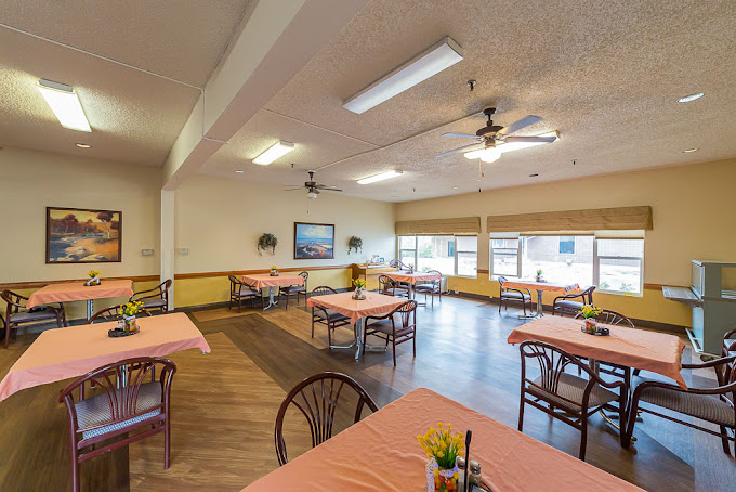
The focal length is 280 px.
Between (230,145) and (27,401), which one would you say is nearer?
(27,401)

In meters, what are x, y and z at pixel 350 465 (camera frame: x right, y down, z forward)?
(-0.07, 0.80, 1.03)

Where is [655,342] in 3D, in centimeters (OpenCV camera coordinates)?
(235, 79, 232)

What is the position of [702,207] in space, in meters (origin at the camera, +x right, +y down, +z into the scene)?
(5.42, -0.62, 4.58)

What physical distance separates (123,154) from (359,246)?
5.74m

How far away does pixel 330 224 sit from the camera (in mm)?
8070

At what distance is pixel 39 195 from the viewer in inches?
181

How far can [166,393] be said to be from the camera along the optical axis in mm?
1832

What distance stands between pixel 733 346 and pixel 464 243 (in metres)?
5.83

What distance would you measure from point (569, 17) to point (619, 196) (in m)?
5.16

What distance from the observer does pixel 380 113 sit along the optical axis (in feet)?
9.73

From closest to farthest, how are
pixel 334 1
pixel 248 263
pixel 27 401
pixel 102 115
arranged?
pixel 334 1 → pixel 27 401 → pixel 102 115 → pixel 248 263

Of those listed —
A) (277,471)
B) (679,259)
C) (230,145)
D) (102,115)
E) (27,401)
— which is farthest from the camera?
(679,259)

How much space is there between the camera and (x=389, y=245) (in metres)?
9.70

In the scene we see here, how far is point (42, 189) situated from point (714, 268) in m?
9.94

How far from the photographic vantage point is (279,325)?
199 inches

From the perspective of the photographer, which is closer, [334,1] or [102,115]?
[334,1]

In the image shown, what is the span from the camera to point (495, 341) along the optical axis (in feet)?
14.3

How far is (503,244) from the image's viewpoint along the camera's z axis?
7242 millimetres

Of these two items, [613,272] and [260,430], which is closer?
[260,430]

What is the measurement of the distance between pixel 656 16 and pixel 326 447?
2.90 metres

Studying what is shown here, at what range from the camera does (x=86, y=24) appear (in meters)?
1.85

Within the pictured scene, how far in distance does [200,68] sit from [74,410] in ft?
8.15
